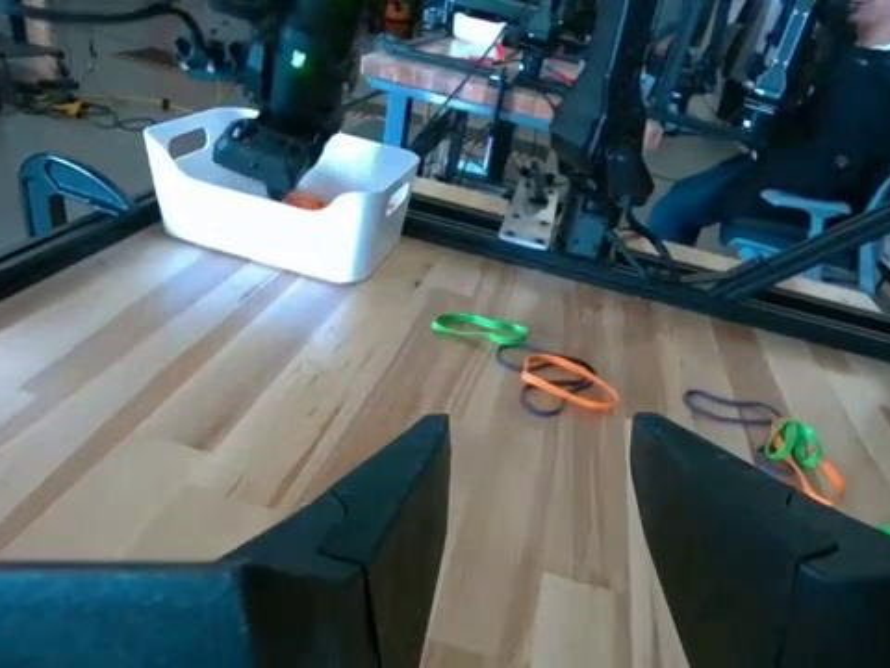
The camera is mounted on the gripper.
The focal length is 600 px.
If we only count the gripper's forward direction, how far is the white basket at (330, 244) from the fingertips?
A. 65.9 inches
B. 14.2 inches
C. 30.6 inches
B

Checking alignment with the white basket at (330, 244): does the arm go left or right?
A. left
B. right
A

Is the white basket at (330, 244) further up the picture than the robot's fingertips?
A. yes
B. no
A

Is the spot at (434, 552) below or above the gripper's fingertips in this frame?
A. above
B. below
B

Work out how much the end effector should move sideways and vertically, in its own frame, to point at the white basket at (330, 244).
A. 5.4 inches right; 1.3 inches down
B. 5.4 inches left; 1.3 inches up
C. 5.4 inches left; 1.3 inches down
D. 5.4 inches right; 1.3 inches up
C

